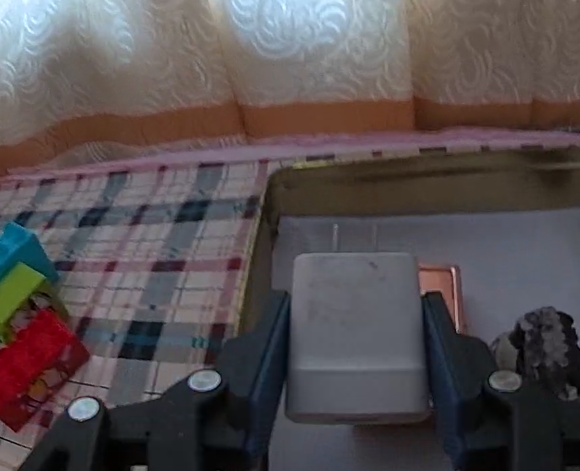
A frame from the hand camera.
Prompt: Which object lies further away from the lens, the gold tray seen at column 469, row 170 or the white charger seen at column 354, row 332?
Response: the gold tray

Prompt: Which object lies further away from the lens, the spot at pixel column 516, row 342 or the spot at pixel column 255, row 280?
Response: the spot at pixel column 255, row 280

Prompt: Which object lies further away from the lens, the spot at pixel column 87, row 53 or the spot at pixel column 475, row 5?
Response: the spot at pixel column 87, row 53

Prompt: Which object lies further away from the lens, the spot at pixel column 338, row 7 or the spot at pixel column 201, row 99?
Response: the spot at pixel column 201, row 99

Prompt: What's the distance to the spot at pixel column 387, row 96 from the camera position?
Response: 12.1 inches

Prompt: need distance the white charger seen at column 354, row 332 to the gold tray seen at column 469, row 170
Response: 5.7 inches

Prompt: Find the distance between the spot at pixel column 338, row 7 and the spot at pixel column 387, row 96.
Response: 3.3 inches

